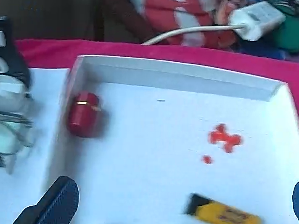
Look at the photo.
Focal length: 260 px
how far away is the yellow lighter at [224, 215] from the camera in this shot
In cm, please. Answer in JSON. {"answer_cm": 23.8}
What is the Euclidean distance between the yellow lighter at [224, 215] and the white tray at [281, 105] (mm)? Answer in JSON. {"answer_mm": 157}
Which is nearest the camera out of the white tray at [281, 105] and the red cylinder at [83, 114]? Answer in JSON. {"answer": "red cylinder"}
